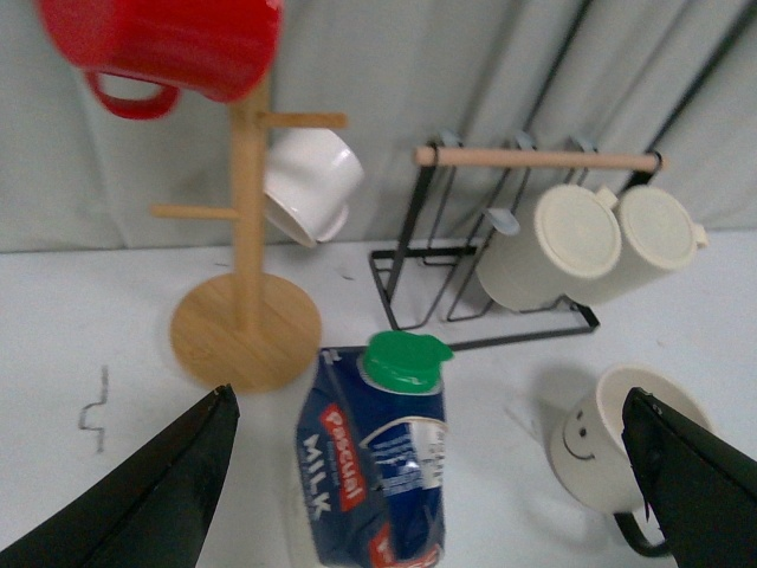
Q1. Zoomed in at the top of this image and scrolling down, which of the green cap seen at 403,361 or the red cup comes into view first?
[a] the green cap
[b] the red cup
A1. [b] the red cup

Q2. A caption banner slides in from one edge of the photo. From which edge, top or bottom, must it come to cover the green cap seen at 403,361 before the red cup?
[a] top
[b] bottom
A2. [b] bottom

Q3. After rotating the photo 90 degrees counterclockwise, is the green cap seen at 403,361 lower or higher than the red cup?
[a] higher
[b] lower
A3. [a] higher

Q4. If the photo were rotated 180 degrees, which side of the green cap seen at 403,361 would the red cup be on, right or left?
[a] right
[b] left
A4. [a] right

